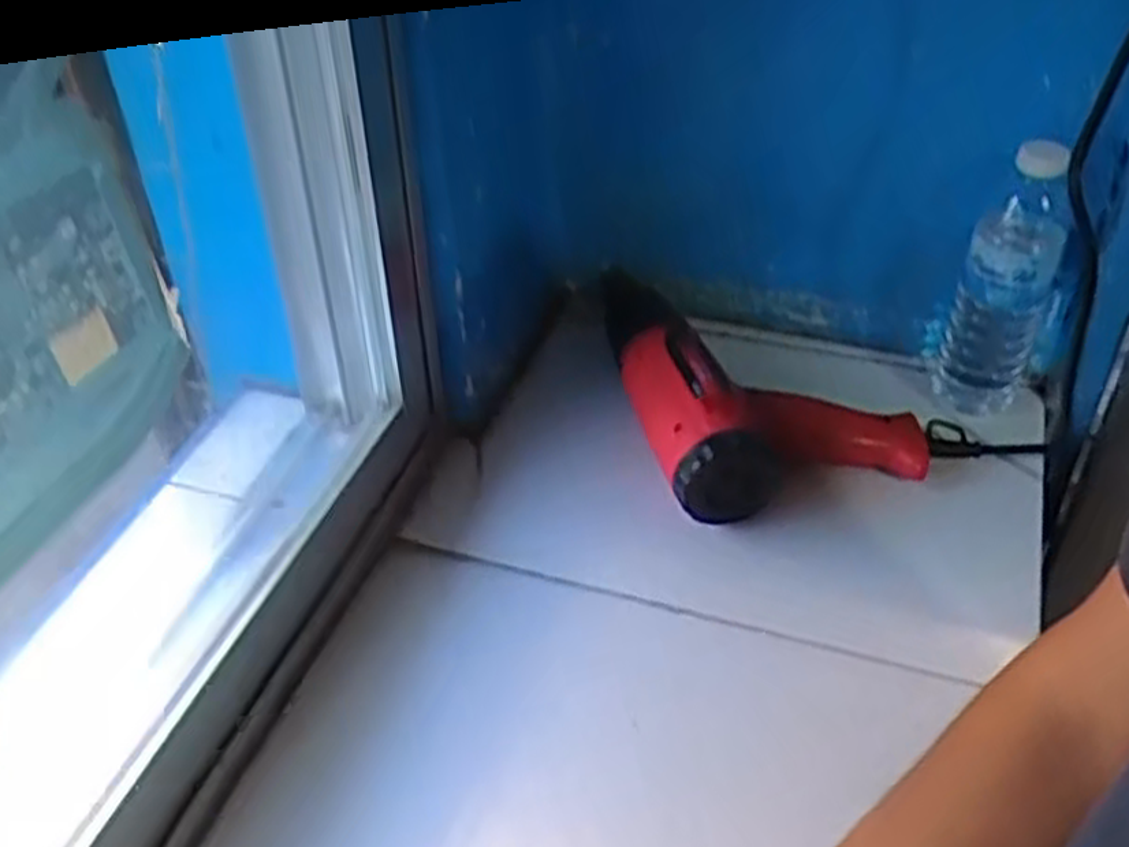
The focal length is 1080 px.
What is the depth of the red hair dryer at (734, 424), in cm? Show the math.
Opposite edges: (602, 300), (930, 463)
Real size ≈ 26.6 cm
Size in the image = sqrt((930 - 602)^2 + (463 - 300)^2) = 366 px
Depth = focal length * real size / size in the image = 1080 * 26.6 / 366 = 78.5 cm
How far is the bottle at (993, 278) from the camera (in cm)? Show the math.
Opposite edges: (1048, 139), (967, 414)
Real size ≈ 20.1 cm
Size in the image = sqrt((1048 - 967)^2 + (414 - 139)^2) = 287 px
Depth = focal length * real size / size in the image = 1080 * 20.1 / 287 = 75.6 cm
